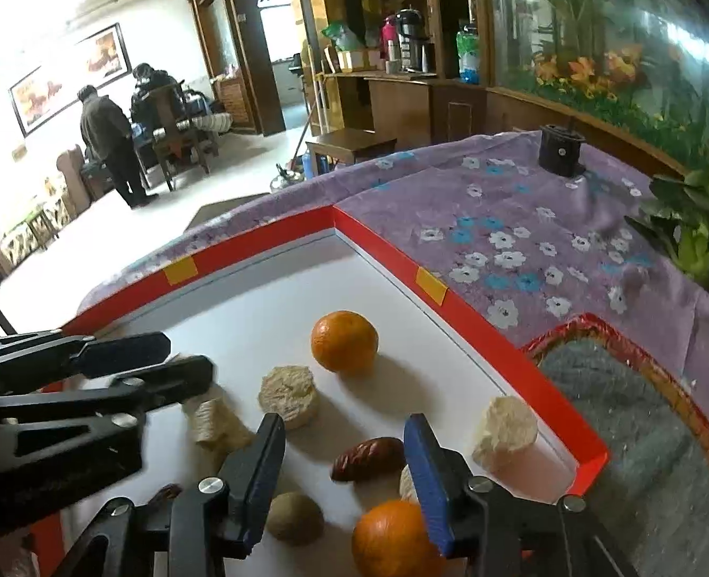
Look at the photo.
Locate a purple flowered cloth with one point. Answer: (521, 218)
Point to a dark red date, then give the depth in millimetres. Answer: (367, 459), 116 mm
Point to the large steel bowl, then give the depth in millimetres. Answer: This image doesn't seem to have a large steel bowl in it.
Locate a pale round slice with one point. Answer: (290, 396)
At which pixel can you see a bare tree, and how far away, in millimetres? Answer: This image doesn't seem to have a bare tree in it.
